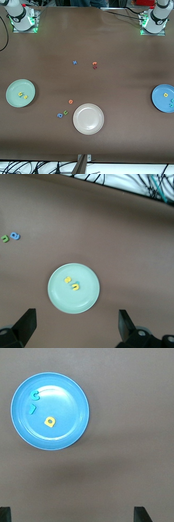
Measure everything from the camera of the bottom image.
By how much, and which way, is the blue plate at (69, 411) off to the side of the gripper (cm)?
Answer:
left 3.3
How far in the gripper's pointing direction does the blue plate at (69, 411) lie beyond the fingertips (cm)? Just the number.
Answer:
39.1
